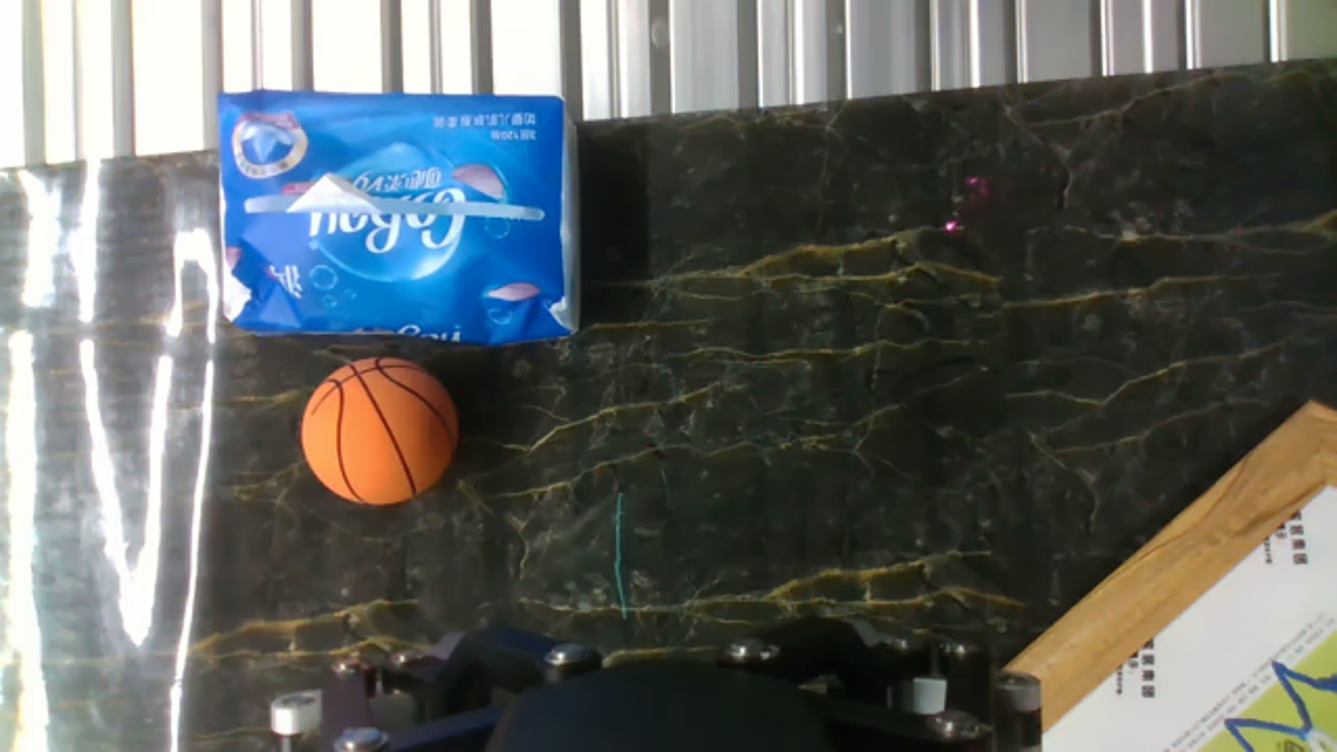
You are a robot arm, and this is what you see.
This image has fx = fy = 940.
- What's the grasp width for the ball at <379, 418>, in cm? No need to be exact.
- It's about 6 cm across.
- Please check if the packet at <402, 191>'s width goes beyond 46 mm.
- Yes
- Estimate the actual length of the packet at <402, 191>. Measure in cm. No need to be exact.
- Approximately 14 cm.
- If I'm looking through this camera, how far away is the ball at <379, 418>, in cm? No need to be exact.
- Depth: 36 cm.
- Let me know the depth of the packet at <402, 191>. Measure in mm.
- I'd estimate 370 mm.
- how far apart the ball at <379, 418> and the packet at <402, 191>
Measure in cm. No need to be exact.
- Close to 9 cm.
